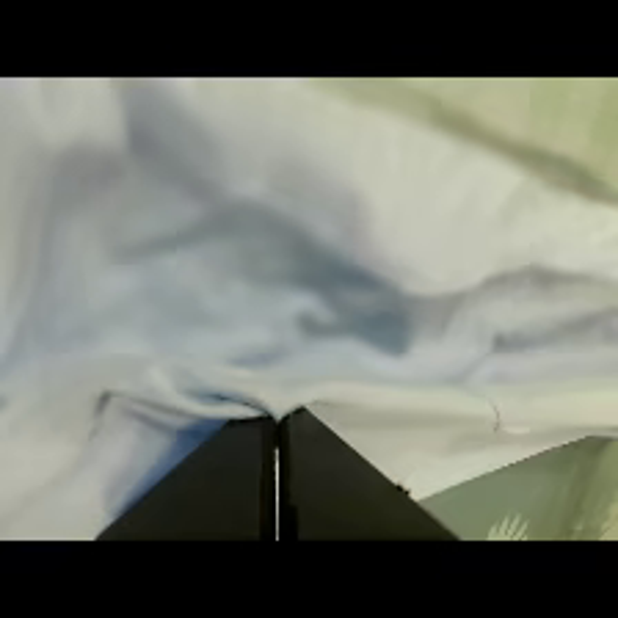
closer to viewer the surface at column 506, row 517 vs the surface at column 503, row 106: surface at column 503, row 106
nearer the camera, the surface at column 420, row 100 or the surface at column 539, row 125: surface at column 420, row 100
the surface at column 569, row 131 range from camera (cm): 37.8
estimated depth of the surface at column 379, row 106 (cm): 27.2
the surface at column 412, row 103 depth value (cm): 28.4
measured distance the surface at column 539, row 125 to the surface at column 503, row 106 (cm): 3.9
